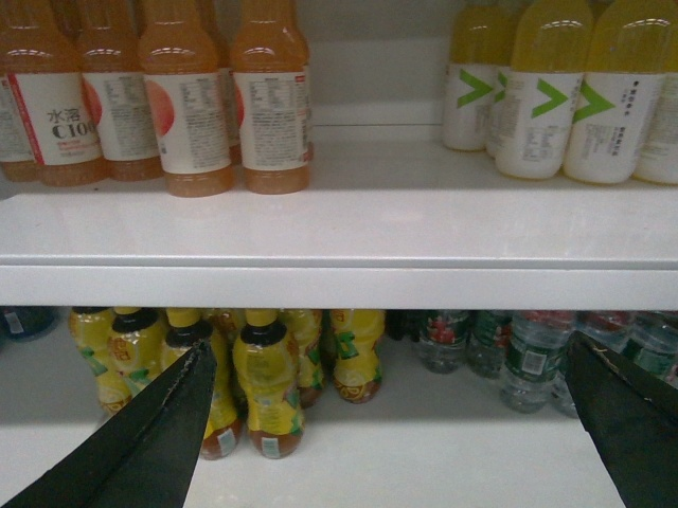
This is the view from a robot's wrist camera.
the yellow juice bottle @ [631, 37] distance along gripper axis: 33 cm
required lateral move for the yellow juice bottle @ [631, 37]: right
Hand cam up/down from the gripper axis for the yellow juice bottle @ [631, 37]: up
